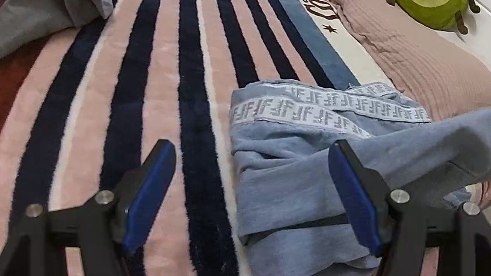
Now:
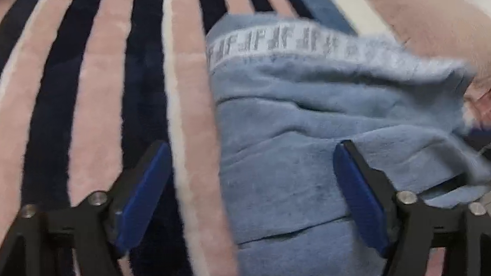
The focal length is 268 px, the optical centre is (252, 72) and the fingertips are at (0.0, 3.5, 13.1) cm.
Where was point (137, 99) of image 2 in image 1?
[191, 137]
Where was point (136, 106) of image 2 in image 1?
[191, 142]
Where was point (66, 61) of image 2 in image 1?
[129, 102]
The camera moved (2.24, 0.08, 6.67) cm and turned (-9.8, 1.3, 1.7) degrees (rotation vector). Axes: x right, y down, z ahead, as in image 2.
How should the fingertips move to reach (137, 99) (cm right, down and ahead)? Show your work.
Same point in image 1: (191, 137)
Lens distortion: too large to triangulate
Depth ≈ 18.0 cm
Right of the camera ≈ -8.3 cm
Down from the camera ≈ 2.0 cm
From the fingertips = (right, down, depth) - fingertips = (-8.3, 2.0, 18.0) - (0.0, 3.5, 13.1) = (-8.3, -1.5, 4.9) cm
Would closing now pinch that exact spot? no
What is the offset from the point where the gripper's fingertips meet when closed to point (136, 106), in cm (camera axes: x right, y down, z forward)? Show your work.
Same point in image 1: (191, 142)
Lens distortion: too large to triangulate
Depth ≈ 17.7 cm
Right of the camera ≈ -8.3 cm
Down from the camera ≈ 2.4 cm
From the fingertips = (right, down, depth) - fingertips = (-8.3, 2.4, 17.7) - (0.0, 3.5, 13.1) = (-8.3, -1.1, 4.6) cm
Would closing now pinch that exact spot? no
